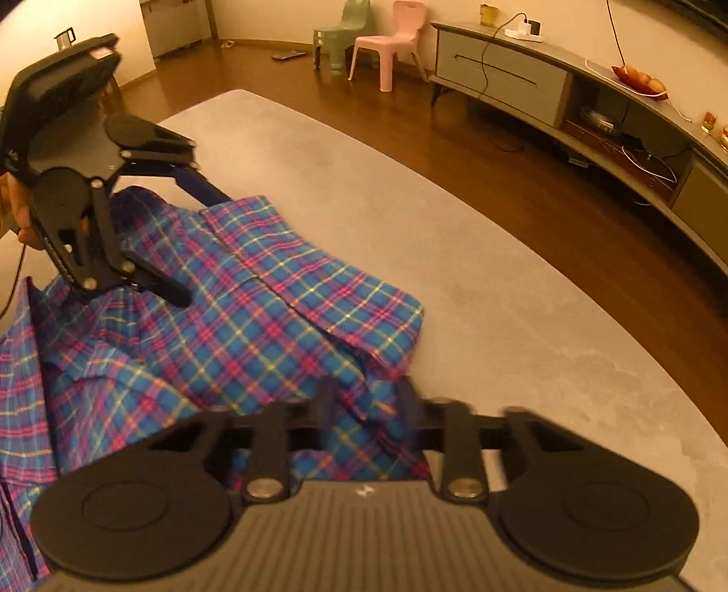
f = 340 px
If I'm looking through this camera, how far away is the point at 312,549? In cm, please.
Around 4.5 centimetres
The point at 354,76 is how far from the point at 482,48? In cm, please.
Around 106.8 centimetres
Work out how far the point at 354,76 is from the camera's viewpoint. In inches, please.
Around 69.2 inches
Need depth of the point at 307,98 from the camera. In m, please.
Around 1.600 metres
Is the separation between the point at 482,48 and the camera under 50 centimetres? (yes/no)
No
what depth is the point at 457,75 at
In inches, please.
Around 44.8 inches
